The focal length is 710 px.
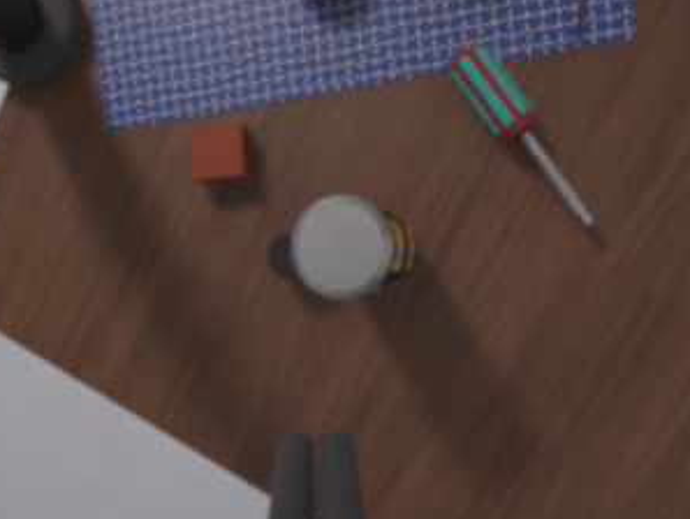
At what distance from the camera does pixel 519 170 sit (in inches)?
18.96

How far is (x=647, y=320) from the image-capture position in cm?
46.7

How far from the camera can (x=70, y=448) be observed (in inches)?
57.87

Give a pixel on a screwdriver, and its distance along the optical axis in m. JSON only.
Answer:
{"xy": [510, 114], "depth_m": 0.457}

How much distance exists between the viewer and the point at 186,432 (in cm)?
52.1

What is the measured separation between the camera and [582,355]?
18.64 inches

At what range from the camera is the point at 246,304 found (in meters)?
0.513

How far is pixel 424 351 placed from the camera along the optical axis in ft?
1.611

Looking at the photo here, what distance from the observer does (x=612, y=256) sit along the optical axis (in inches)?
18.55

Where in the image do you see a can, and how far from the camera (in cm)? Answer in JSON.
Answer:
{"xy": [350, 246], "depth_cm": 36.5}

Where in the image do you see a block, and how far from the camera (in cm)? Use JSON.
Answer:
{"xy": [221, 154], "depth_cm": 49.5}

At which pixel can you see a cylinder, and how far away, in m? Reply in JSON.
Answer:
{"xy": [283, 256], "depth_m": 0.480}
